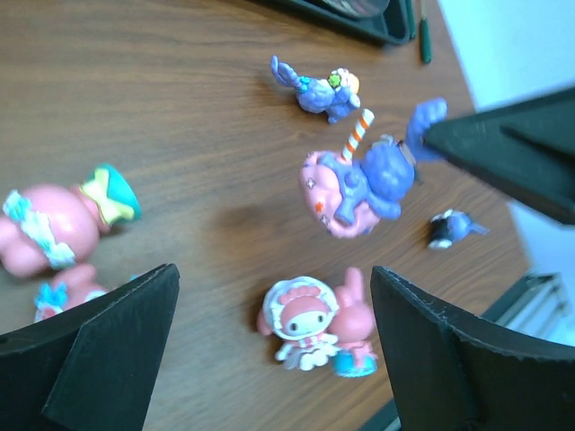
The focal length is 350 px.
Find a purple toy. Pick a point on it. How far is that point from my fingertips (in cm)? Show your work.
Where the fingertips would meet: pixel (273, 276), depth ~ 14.8 cm
Purple toy: pixel (322, 88), depth ~ 30.4 cm
Ahead = object depth - fingertip depth = 30.4 - 14.8 = 15.6 cm
Right of the fingertips ~ 3.3 cm
Down from the fingertips ~ -13.8 cm
Total distance = sqrt(ahead**2 + right**2 + down**2) = sqrt(15.6**2 + 3.3**2 + (-13.8)**2) = 21.1 cm
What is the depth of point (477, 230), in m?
0.47
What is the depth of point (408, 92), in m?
0.46
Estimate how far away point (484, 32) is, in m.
0.60
